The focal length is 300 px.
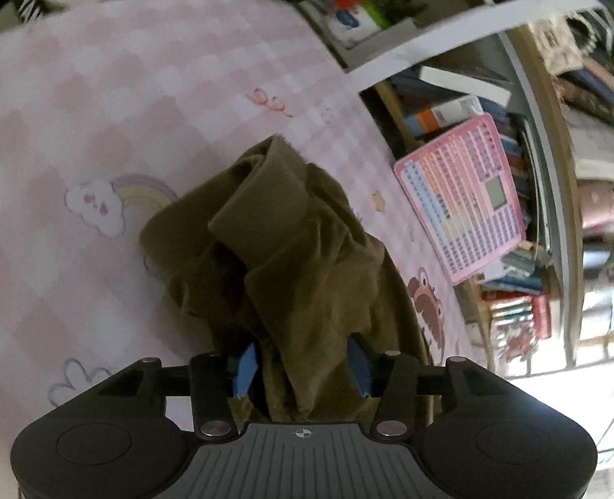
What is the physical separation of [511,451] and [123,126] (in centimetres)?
23.5

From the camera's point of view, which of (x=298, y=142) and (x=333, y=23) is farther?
(x=333, y=23)

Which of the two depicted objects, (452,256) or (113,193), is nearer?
(113,193)

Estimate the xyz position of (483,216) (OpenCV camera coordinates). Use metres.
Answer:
(0.347, -0.069, 0.516)

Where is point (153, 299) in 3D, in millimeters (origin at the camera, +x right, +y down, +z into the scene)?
(-88, 28, 154)

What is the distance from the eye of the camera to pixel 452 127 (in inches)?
17.76

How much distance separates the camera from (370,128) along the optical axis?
45.3 centimetres

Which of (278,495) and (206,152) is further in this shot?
(206,152)

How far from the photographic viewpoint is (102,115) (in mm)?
146

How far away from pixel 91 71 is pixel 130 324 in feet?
0.572

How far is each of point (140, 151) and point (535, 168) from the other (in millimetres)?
612

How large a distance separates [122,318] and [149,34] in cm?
22.7

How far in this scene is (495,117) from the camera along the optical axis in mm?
449

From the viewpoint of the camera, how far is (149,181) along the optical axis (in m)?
0.167

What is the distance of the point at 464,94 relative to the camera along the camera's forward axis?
409 mm

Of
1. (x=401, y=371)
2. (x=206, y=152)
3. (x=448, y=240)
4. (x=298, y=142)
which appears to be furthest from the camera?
(x=448, y=240)

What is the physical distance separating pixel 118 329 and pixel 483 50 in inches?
32.39

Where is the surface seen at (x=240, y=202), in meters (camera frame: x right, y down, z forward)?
(-0.030, -0.021, 0.131)

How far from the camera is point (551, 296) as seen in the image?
0.608m

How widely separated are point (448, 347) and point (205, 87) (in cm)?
58.1

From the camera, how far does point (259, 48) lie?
286mm

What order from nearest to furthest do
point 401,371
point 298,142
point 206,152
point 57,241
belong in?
point 401,371, point 57,241, point 206,152, point 298,142

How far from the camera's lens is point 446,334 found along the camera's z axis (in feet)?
1.727
